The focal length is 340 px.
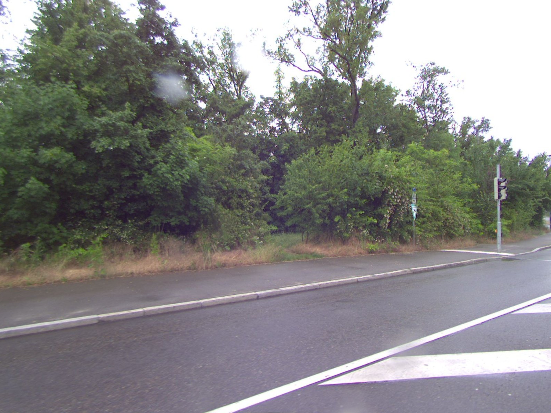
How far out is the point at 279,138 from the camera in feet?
89.1

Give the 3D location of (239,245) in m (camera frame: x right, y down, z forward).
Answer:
(-1.34, 1.40, 12.74)

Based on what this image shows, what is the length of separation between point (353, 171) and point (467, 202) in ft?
41.6

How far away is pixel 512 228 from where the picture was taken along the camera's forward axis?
23.8 metres

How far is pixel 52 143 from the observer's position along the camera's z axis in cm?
1122

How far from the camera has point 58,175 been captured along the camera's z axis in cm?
986

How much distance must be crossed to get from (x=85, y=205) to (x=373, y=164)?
11.0 metres

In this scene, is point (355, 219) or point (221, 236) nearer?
point (221, 236)

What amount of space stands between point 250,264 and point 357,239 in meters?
5.55

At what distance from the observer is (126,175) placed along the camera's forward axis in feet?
37.5

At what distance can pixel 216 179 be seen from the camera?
13035mm

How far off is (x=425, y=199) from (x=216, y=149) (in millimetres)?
10830

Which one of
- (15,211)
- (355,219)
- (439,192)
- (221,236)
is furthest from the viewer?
(439,192)

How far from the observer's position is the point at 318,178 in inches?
563

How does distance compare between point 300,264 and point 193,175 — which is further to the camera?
point 193,175

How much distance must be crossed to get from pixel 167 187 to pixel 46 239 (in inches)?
154

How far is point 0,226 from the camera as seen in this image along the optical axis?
1087 centimetres

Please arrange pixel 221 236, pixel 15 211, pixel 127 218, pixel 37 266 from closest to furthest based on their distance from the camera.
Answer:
pixel 37 266, pixel 15 211, pixel 127 218, pixel 221 236

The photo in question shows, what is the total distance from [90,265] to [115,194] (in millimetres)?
2599

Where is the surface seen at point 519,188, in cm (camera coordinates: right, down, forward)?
(1635, -119, 2270)

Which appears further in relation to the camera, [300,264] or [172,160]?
[172,160]

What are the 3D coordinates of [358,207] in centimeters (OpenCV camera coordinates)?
(366, 3, 1491)

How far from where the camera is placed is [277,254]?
39.8 feet
